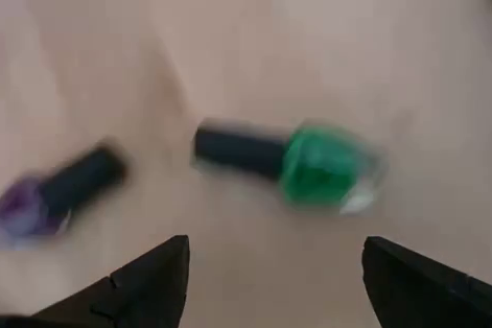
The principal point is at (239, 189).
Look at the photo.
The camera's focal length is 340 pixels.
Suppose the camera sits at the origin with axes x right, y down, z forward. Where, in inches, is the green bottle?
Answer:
[1.0, -0.3, 3.9]
